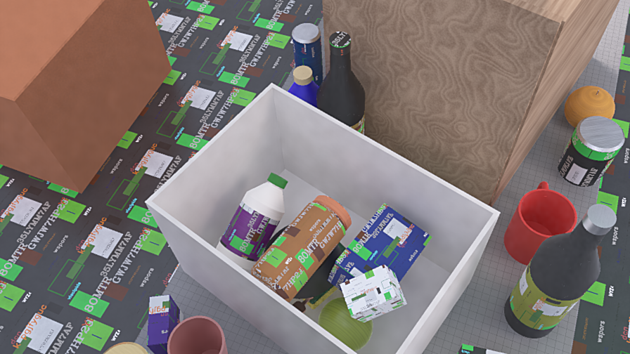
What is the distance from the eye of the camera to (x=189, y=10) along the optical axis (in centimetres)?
228.6

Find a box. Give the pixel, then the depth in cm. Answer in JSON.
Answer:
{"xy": [373, 293], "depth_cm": 72.5}

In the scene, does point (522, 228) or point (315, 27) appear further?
point (315, 27)

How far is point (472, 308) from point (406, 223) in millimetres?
181

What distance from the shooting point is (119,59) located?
1799 mm

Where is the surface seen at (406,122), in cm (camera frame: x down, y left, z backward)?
(-8.8, -14.7, -93.7)

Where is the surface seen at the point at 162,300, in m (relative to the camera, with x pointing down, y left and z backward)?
(0.177, 0.219, -0.830)

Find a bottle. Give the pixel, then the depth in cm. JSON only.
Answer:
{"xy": [254, 223], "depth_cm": 86.2}

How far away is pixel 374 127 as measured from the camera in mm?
1004

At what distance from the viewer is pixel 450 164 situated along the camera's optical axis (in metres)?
0.941

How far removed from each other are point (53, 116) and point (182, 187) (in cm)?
97.7

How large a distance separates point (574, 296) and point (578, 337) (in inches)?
35.49

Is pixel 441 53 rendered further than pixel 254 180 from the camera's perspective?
No

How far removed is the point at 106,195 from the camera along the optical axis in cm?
181.8

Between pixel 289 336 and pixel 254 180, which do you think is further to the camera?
pixel 254 180

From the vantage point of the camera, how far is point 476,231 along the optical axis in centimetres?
78.5

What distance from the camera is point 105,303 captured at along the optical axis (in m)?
1.617

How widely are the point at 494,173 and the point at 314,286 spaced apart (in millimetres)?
325

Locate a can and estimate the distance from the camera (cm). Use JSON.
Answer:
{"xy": [590, 150], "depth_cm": 91.8}

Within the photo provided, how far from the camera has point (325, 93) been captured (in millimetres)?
870
